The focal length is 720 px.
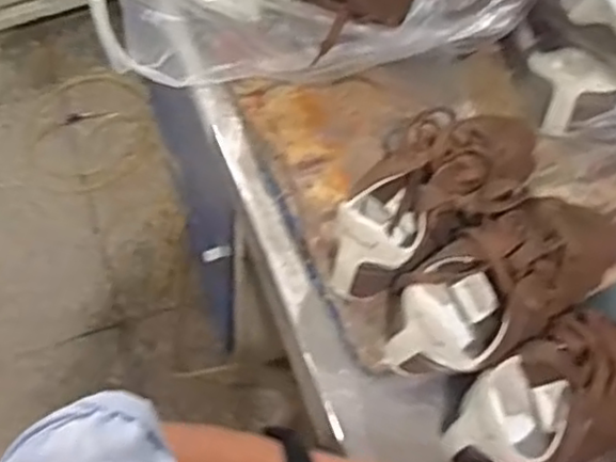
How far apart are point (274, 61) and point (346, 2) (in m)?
0.101

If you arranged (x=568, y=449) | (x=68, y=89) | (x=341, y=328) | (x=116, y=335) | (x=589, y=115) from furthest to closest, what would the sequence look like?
(x=68, y=89)
(x=116, y=335)
(x=589, y=115)
(x=341, y=328)
(x=568, y=449)

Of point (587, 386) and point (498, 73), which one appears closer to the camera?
point (587, 386)

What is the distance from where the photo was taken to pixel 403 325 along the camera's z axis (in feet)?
2.028

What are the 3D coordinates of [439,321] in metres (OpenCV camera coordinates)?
(0.105, 0.073, 0.606)

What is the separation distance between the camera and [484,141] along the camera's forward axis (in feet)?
2.247

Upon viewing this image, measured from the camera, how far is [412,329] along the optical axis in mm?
606

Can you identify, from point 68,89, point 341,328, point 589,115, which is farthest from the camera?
point 68,89

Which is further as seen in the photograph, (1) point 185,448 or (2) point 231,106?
(2) point 231,106

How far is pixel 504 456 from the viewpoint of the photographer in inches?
22.50

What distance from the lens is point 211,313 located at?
1307 millimetres

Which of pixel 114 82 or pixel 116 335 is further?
pixel 114 82

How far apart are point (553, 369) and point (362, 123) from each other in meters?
0.307

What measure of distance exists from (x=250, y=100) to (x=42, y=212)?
82.6cm

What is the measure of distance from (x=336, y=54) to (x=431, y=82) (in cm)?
11.1

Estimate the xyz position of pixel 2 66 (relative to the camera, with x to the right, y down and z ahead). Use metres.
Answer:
(-0.697, -0.375, 1.584)

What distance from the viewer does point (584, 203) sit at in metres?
0.739

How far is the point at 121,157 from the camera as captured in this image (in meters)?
1.518

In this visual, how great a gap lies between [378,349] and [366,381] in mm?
34

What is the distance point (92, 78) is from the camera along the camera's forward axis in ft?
5.121

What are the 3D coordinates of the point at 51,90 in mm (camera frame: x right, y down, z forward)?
(-568, -312, 1548)

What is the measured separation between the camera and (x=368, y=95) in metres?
0.774

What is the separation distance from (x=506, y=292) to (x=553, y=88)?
0.801 ft
